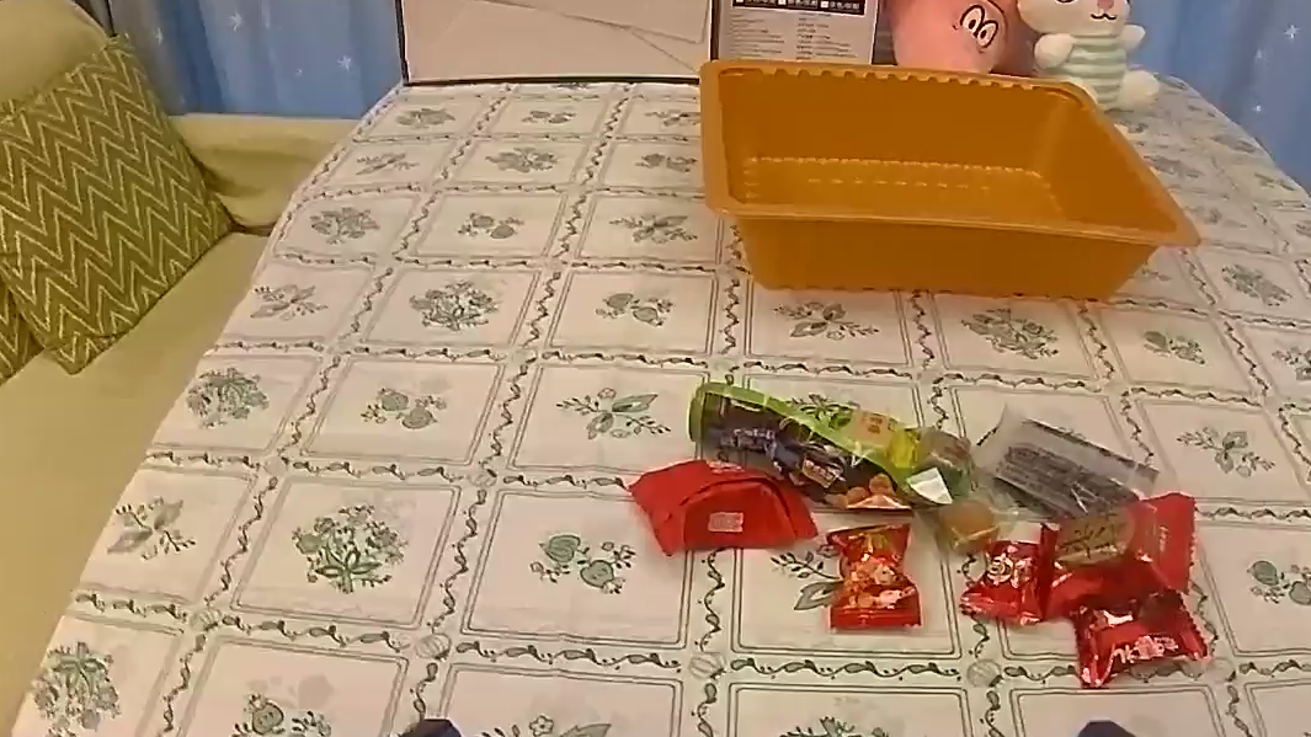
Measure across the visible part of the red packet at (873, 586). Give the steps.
Actual size ≈ 3.9 cm
Opposite edges: (870, 526), (876, 627)
Apparent size = sqrt((876 - 870)^2 + (627 - 526)^2) = 101 px
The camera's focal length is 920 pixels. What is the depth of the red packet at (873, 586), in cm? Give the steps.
Distance = focal length * actual size / apparent size = 920 * 3.9 / 101 = 35.5 cm
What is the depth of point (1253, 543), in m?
0.38
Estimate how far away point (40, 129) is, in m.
0.84
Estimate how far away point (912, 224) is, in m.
0.44
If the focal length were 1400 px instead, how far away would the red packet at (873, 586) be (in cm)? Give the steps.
Distance = focal length * actual size / apparent size = 1400 * 3.9 / 101 = 54.1 cm
